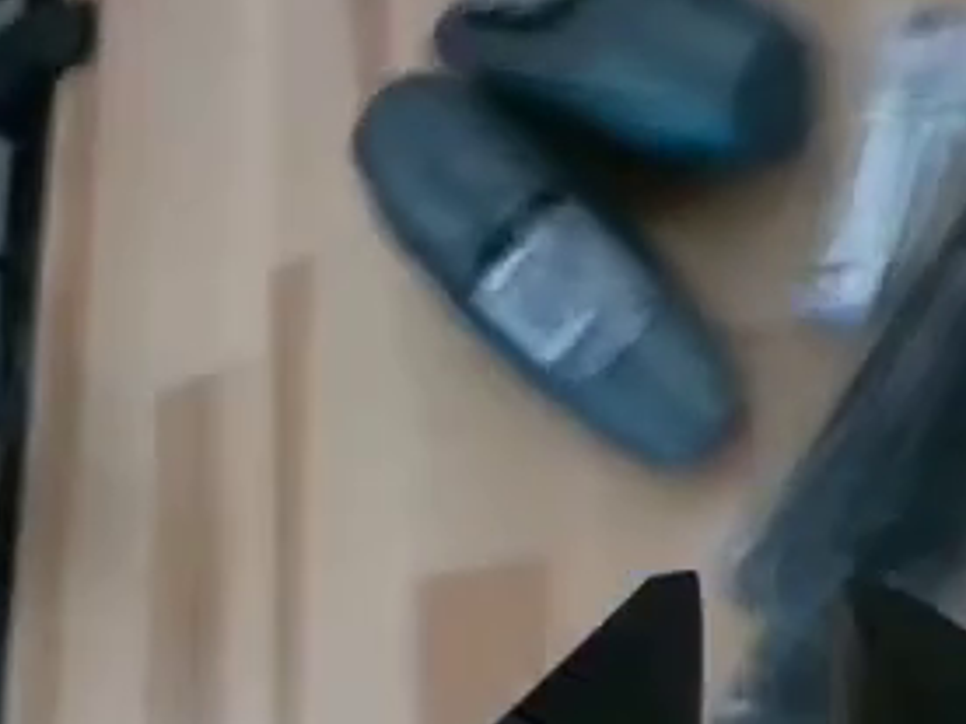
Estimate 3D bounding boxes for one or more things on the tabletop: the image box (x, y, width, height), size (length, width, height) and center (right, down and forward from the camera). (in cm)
dark gray computer mouse: [354, 73, 388, 396], [10.3, 3.7, 4.3], [1.6, -1.8, 25.3] cm

